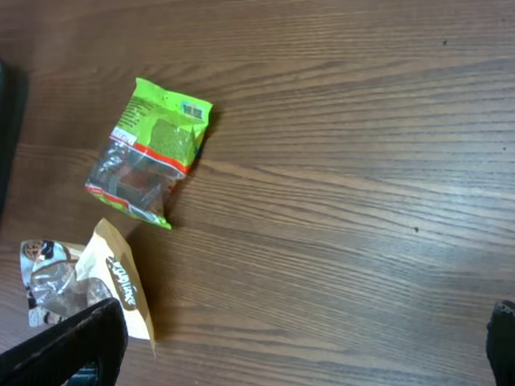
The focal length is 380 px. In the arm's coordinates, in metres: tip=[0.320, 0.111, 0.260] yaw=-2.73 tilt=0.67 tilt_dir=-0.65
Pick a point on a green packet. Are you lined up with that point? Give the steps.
Green packet: at (148, 155)
Spot straight below the gripper: (413, 259)
Gap right in the image: about -0.293 m
Gap up in the image: about 0.114 m
Image right, in the arm's axes = (cos(yaw), sin(yaw)) = (cos(-2.73), sin(-2.73)) = (-0.916, -0.400)
Image up, in the arm's axes = (-sin(yaw), cos(yaw)) = (0.400, -0.916)
Move = gap right * image right + gap up * image up = -0.293 * (-0.916, -0.400) + 0.114 * (0.400, -0.916) = (0.314, 0.013) m
New position = tip + move = (0.320, 0.111) + (0.314, 0.013) = (0.634, 0.124) m
Length of the move = sqrt(0.314^2 + 0.013^2) = 0.314 m
Lined up (within 0.02 m)? 0.314 >= 0.02, so no
